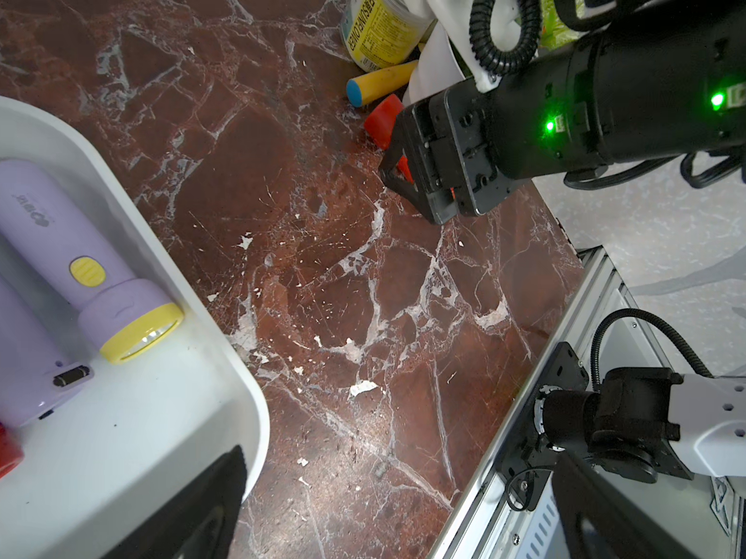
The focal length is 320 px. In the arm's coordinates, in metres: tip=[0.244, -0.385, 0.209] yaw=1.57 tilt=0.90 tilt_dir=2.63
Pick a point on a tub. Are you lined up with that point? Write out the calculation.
Tub: at (259, 423)
Spot straight below the gripper: (270, 417)
Offset right in the image ≈ -0.018 m
Offset up in the image ≈ 0.002 m
Image right, in the arm's axes = (cos(yaw), sin(yaw)) = (cos(1.57), sin(1.57)) = (0.001, 1.000)
Image up, in the arm's axes = (-sin(yaw), cos(yaw)) = (-1.000, 0.001)
Move = offset right * image right + offset up * image up = -0.018 * (0.001, 1.000) + 0.002 * (-1.000, 0.001) = (-0.002, -0.018) m
Target = tip + move = (0.244, -0.385) + (-0.002, -0.018) = (0.242, -0.403) m
Length of the move = sqrt((-0.002)^2 + (-0.018)^2) = 0.018 m
Lined up (within 0.02 m)? 0.018 < 0.02, so yes
